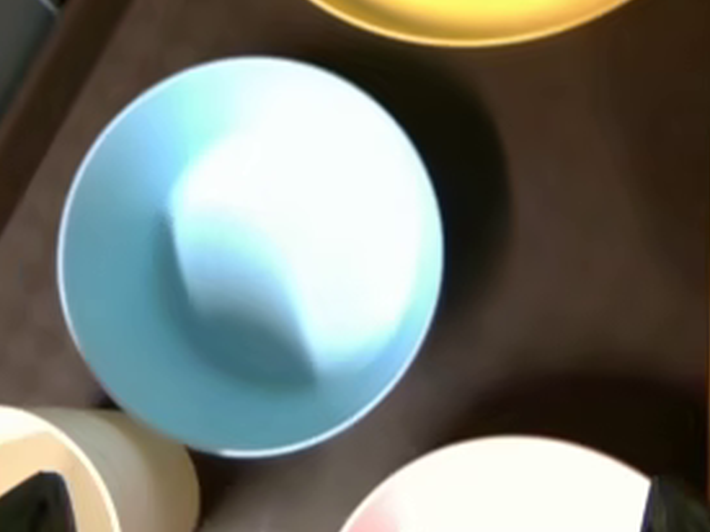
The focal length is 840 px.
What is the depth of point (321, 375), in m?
0.286
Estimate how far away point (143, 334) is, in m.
0.279
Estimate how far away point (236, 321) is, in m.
0.295
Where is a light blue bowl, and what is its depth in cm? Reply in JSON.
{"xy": [254, 246], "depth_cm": 29.5}
